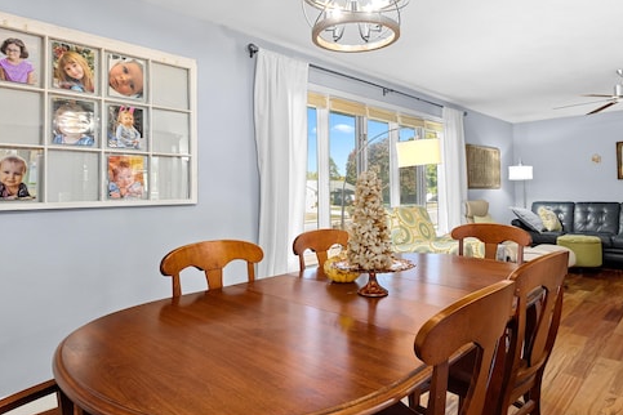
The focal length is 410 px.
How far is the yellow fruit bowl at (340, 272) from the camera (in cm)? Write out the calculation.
Opposite edges: (326, 260), (355, 281)
Physical span: about 15.1 cm
Span in the image = sqrt((355 - 326)^2 + (281 - 260)^2) = 36 px
Depth = focal length * physical span / span in the image = 410 * 15.1 / 36 = 172.0 cm
